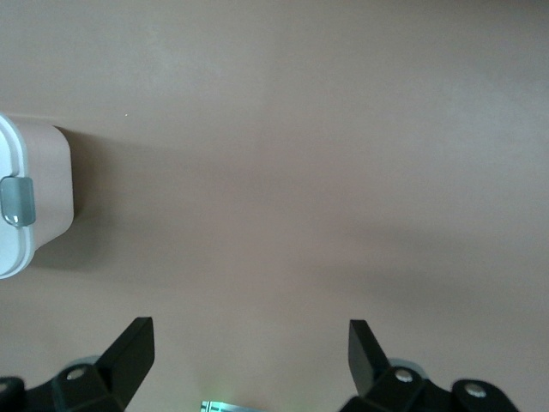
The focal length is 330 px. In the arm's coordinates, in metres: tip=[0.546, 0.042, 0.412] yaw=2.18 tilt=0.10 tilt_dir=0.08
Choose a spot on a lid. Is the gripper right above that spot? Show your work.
Lid: at (18, 218)
Going straight down, the gripper lands at: (279, 194)
Offset right in the image ≈ -0.322 m
Offset up in the image ≈ -0.001 m
Image right, in the arm's axes = (cos(yaw), sin(yaw)) = (cos(2.18), sin(2.18)) = (-0.572, 0.820)
Image up, in the arm's axes = (-sin(yaw), cos(yaw)) = (-0.820, -0.572)
Move = offset right * image right + offset up * image up = -0.322 * (-0.572, 0.820) + (-0.001) * (-0.820, -0.572) = (0.185, -0.263) m
Target = tip + move = (0.546, 0.042) + (0.185, -0.263) = (0.731, -0.221) m
Distance to move = sqrt(0.185^2 + (-0.263)^2) = 0.322 m
Lined up (within 0.02 m)? 0.322 >= 0.02, so no
